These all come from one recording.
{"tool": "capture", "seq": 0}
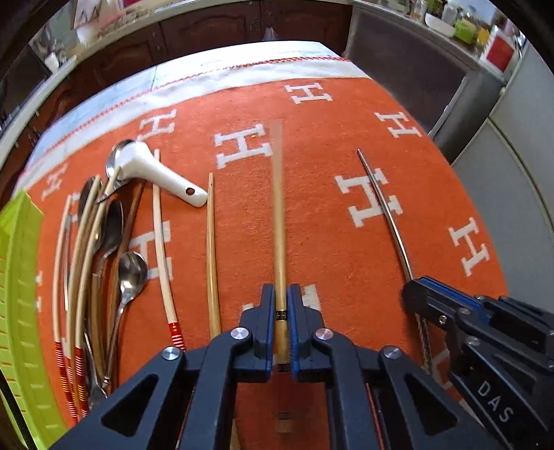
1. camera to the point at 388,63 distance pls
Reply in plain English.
The point at 388,63 sits 52.5 cm from the camera.
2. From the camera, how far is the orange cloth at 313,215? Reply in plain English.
The z-distance from the camera to the orange cloth at 313,215 is 15.0 cm.
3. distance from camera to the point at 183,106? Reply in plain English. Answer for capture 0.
The distance between the lens and the point at 183,106 is 21.1 cm.
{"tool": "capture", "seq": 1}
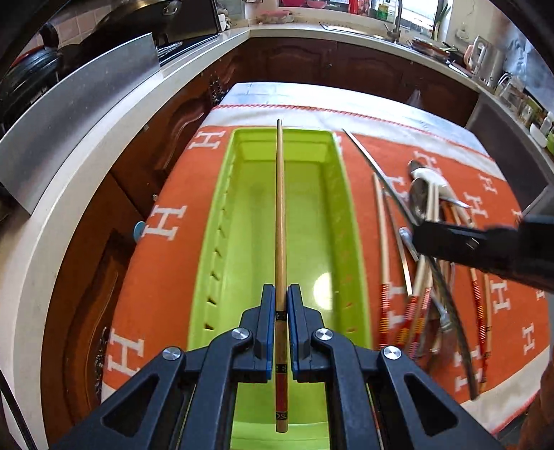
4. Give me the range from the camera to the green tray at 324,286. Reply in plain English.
From the lens, the green tray at 324,286 is about 18.3 cm away.
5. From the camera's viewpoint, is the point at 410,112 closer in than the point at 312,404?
No
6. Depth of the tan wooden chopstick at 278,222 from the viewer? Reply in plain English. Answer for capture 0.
The photo places the tan wooden chopstick at 278,222 at a depth of 13.7 cm.
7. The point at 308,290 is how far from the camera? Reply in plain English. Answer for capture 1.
Along the camera's viewing axis, the point at 308,290 is 18.1 cm out.
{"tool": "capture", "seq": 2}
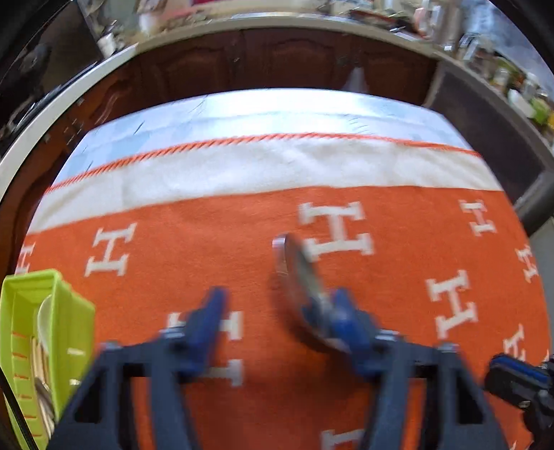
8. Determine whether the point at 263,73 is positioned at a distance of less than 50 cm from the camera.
No
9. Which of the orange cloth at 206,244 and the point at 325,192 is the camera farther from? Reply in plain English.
In this photo, of the orange cloth at 206,244 and the point at 325,192, the more distant one is the point at 325,192.
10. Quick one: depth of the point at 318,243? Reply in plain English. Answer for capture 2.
Looking through the camera, the point at 318,243 is about 13.9 cm away.
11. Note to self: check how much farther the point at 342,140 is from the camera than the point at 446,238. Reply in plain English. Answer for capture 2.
The point at 342,140 sits deeper in the scene than the point at 446,238, by 5.9 cm.
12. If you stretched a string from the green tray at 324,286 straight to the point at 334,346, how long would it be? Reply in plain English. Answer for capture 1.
distance from the green tray at 324,286 to the point at 334,346 is roughly 11.5 cm
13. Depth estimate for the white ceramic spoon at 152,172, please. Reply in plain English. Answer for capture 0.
From where the picture was taken, the white ceramic spoon at 152,172 is about 14.9 cm away.
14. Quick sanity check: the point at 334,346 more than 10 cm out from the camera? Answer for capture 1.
No
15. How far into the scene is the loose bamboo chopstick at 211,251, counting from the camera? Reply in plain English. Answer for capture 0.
The loose bamboo chopstick at 211,251 appears at a camera distance of 13.4 cm.
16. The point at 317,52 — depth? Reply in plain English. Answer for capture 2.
The distance between the camera and the point at 317,52 comes out to 56.1 cm.
